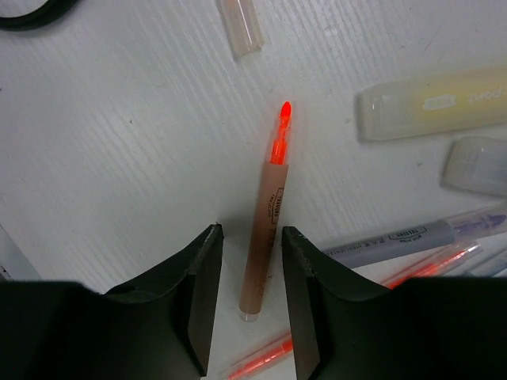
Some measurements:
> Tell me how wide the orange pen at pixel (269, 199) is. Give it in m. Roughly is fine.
0.01
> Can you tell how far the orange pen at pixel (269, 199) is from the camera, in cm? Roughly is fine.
14
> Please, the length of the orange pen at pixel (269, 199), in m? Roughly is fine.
0.11
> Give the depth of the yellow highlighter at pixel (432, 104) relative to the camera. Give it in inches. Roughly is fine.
5
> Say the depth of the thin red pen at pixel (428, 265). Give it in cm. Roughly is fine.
15
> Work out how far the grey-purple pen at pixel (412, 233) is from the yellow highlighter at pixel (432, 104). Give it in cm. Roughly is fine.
6
